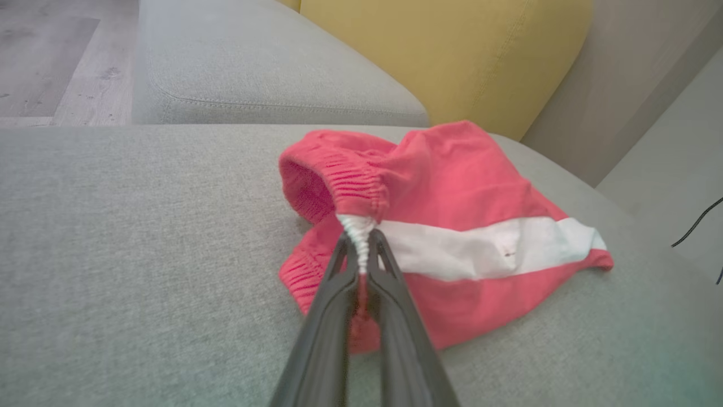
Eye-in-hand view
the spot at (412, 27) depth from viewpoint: 0.714 m
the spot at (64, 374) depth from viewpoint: 0.092 m
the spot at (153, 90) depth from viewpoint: 0.379 m
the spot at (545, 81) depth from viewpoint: 0.652 m
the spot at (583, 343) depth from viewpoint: 0.177 m
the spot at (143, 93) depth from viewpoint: 0.396 m
